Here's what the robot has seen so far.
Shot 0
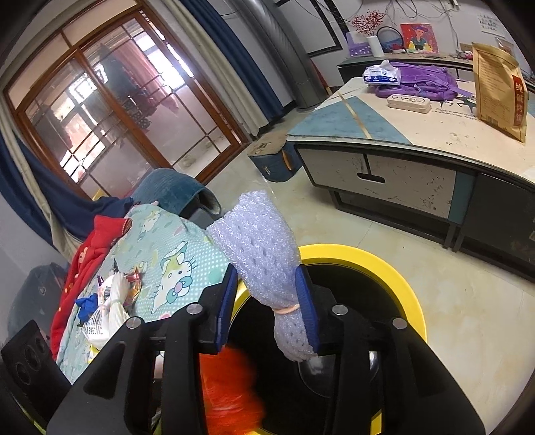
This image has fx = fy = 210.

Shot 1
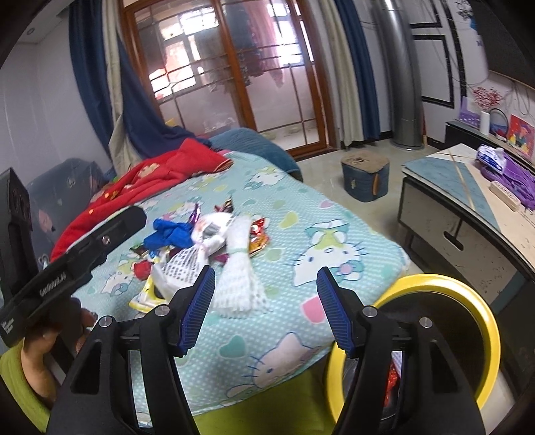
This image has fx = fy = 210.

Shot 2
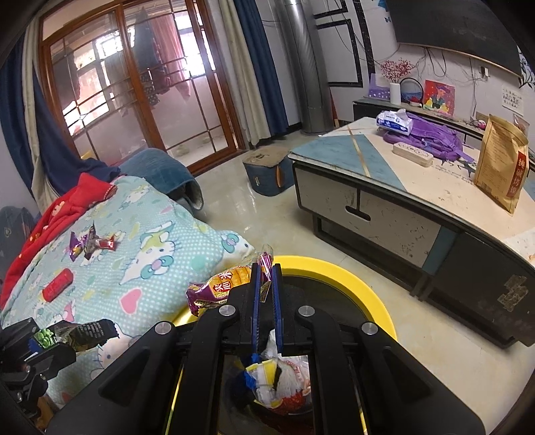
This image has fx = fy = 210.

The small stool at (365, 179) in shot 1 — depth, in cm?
113.8 cm
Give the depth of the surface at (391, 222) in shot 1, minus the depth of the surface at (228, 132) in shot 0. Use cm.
-106.6 cm
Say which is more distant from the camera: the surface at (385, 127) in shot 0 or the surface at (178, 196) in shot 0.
The surface at (178, 196) in shot 0
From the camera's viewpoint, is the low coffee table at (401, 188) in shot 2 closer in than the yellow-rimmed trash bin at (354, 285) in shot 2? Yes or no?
No
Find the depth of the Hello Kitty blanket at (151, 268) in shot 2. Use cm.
23.6 cm
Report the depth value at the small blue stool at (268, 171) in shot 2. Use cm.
123.9 cm
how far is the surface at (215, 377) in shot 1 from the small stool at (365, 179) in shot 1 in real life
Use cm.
124.8 cm
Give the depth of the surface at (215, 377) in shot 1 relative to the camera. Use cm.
16.0 cm
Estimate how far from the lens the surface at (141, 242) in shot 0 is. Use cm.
45.0 cm
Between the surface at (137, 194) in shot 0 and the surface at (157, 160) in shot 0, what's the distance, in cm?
56.2 cm
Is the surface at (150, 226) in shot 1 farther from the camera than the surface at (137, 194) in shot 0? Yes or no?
No
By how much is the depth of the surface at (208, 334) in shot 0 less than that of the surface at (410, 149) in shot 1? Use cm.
165.8 cm
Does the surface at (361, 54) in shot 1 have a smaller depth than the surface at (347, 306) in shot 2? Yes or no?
No
